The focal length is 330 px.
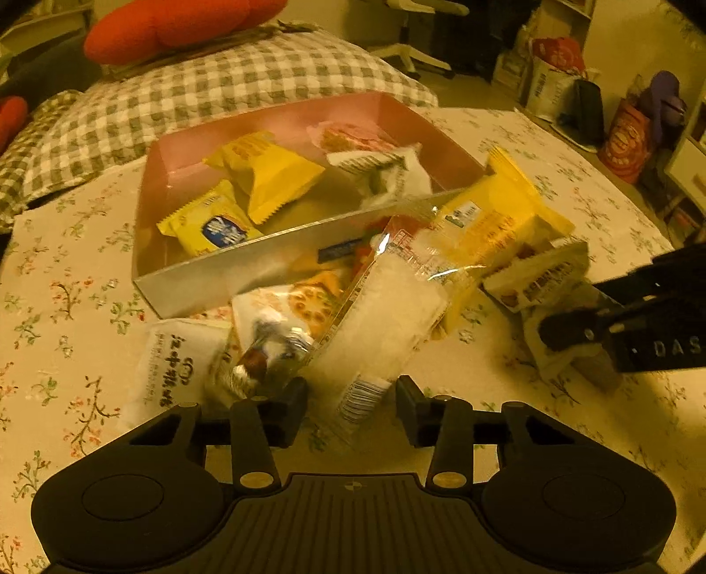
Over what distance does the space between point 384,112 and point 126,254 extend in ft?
0.98

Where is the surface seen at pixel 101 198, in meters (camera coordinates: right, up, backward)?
(-0.270, 0.113, -0.261)

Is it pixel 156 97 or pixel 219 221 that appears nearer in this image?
pixel 219 221

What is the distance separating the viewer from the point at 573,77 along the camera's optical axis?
3.358 feet

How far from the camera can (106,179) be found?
11.02 inches

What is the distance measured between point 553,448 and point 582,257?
0.13 meters

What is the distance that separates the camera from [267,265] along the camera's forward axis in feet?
0.62

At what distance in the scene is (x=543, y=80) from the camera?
1.16 metres

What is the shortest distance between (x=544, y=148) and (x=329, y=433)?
18.19 inches

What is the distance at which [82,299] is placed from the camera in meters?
0.19

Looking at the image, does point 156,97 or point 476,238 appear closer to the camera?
point 476,238

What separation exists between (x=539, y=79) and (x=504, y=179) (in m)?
1.70

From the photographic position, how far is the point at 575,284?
0.15 m

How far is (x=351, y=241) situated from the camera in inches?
7.93

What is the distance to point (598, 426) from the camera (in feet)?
0.51

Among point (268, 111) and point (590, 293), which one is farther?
point (268, 111)

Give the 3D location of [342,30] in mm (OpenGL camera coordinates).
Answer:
(-78, 1835, -1638)

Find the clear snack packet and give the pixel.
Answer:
[379, 318]
